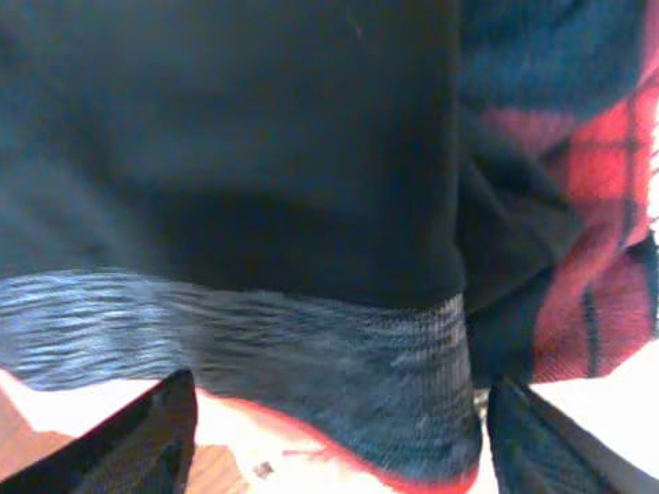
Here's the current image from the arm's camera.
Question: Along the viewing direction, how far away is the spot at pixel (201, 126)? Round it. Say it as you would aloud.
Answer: ten centimetres

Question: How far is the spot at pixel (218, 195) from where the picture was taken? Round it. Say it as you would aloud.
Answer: ten centimetres

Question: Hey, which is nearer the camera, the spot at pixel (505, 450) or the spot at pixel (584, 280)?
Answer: the spot at pixel (505, 450)

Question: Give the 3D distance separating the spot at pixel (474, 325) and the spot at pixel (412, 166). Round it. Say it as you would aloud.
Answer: four centimetres

